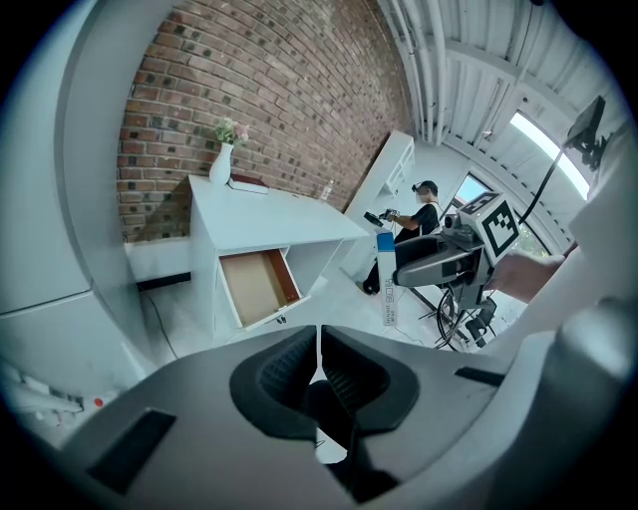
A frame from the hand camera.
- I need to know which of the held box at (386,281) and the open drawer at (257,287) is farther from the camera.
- The open drawer
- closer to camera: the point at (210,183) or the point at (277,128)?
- The point at (210,183)
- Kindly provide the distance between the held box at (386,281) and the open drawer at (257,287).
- 62.1 centimetres
